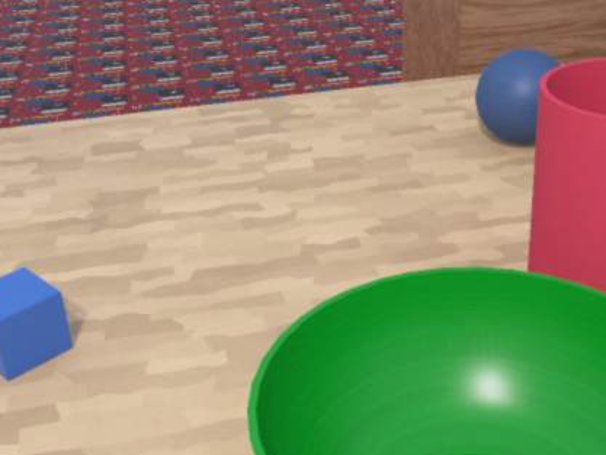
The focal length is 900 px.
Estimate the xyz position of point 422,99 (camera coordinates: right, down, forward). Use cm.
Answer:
(9.6, -10.3, 71.5)

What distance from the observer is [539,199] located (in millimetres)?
435

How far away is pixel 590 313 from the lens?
0.358 metres

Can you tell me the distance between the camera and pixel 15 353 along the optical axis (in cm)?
42.7

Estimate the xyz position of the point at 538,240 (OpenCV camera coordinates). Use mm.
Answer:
(118, 7, 444)

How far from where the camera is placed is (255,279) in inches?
19.46

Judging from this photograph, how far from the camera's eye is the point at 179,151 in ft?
2.134

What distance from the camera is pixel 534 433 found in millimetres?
364

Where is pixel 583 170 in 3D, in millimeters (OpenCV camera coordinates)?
(127, -26, 401)

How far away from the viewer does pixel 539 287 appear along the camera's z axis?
36.8cm

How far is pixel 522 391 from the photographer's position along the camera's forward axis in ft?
1.223

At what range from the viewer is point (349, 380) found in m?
0.368
